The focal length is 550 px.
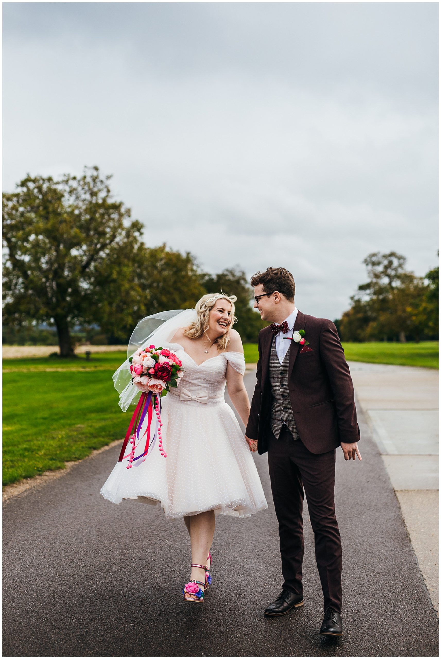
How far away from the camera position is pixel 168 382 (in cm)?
417

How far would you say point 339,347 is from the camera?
12.2 feet

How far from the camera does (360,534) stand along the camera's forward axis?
5.27 meters

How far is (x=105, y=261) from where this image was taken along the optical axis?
143ft

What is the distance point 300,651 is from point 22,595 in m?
2.03

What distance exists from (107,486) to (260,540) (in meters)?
1.76

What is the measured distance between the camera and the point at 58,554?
4.68 m

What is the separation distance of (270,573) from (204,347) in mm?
1874

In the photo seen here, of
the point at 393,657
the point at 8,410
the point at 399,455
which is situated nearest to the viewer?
the point at 393,657

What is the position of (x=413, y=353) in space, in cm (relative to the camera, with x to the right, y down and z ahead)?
(1765, 218, 4997)

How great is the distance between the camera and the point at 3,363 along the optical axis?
40.3m

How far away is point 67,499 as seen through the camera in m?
6.36

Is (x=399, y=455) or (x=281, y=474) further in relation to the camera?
(x=399, y=455)

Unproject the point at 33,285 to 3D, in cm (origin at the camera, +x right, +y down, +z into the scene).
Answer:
(-1390, -330, 4053)

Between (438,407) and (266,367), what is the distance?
1218 cm

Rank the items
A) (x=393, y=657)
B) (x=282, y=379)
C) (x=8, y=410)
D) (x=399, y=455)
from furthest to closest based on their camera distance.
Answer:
(x=8, y=410), (x=399, y=455), (x=282, y=379), (x=393, y=657)

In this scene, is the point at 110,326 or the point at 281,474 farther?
the point at 110,326

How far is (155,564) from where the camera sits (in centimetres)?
453

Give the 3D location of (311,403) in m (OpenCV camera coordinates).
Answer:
(0.62, 0.51, 3.72)

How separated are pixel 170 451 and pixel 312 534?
6.87 ft

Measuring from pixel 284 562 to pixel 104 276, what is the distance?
40338 millimetres

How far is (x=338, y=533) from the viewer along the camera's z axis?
11.8 feet

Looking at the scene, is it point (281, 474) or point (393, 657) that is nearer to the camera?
point (393, 657)
